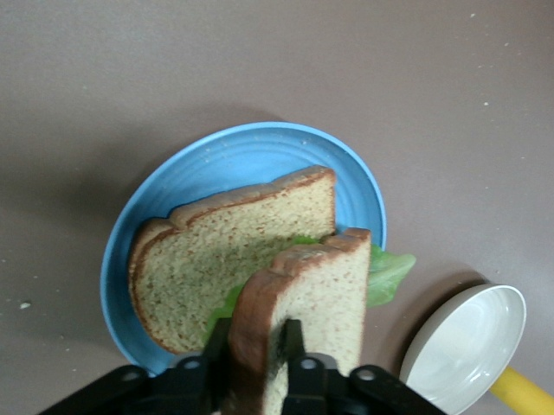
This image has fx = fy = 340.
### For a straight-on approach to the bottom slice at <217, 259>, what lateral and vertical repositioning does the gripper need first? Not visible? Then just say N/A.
left by 2.9 cm, up by 2.7 cm

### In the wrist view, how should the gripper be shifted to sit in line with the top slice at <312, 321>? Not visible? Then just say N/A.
right by 2.6 cm, up by 0.8 cm

